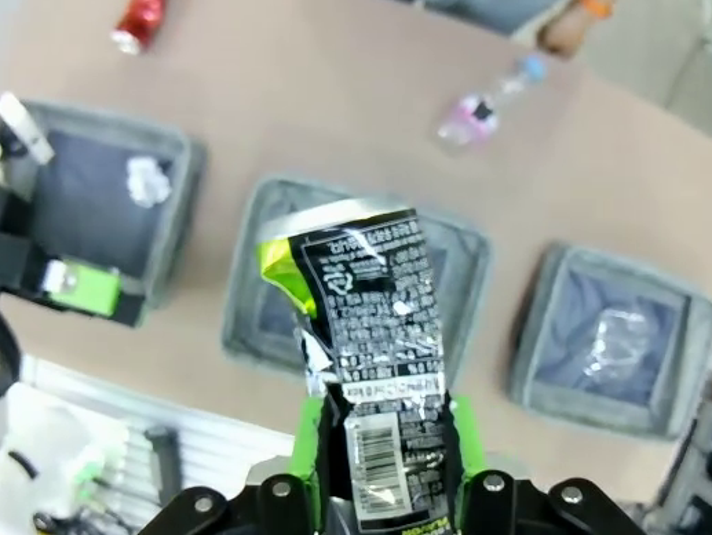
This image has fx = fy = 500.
**Question:** Estimate the camera's range to the spot at (409, 321). Use a full sentence.
**Answer:** The spot at (409, 321) has a depth from the camera of 13.5 centimetres.

**Question:** Along the optical axis, what's the offset from the spot at (347, 352) to the spot at (522, 82)? Use a full sentence.
**Answer:** In this image, the spot at (522, 82) is behind the spot at (347, 352) by roughly 49.0 centimetres.

**Question:** Any idea how far the spot at (409, 321) is from the spot at (393, 410)? Use a full sentence.
**Answer:** The spot at (409, 321) and the spot at (393, 410) sit about 2.5 centimetres from each other.

**Question:** Tell me how far into the scene the spot at (105, 475) sits, measured from the camera. Use a full sentence.
**Answer:** From the look of it, the spot at (105, 475) is 75.8 centimetres from the camera.

**Question:** Could you estimate how far the spot at (113, 22) is from the camera? Use a full sentence.
**Answer:** From the look of it, the spot at (113, 22) is 59.8 centimetres from the camera.

**Question:** Distance of the spot at (393, 410) from the lens? Use a full sentence.
**Answer:** Measured from the camera, the spot at (393, 410) is 13.5 centimetres away.

**Question:** what depth is the spot at (653, 254) at
Tell me briefly.
**Answer:** The spot at (653, 254) sits 65.8 centimetres from the camera.

